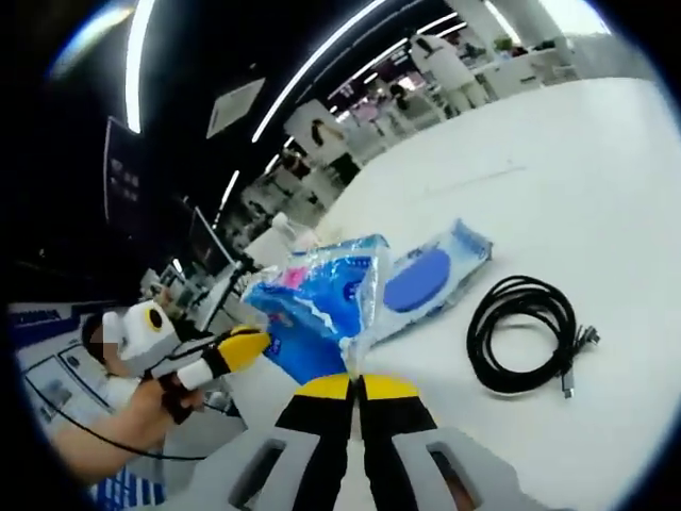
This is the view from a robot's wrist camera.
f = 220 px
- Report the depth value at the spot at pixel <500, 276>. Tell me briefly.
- About 8.4 inches from the camera.
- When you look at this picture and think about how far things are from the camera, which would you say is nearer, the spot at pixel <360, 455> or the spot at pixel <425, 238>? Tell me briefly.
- The spot at pixel <360, 455> is closest.
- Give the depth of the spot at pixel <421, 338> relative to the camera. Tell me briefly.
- It's roughly 9.4 inches from the lens.
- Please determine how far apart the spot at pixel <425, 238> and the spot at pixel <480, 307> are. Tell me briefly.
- roughly 7.2 inches
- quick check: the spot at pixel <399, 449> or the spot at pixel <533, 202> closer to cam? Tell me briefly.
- Pretty sure it's the spot at pixel <399, 449>.
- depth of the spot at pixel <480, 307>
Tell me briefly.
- I'd estimate 7.8 inches.
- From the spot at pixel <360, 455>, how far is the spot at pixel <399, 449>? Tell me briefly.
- Roughly 7.8 inches.
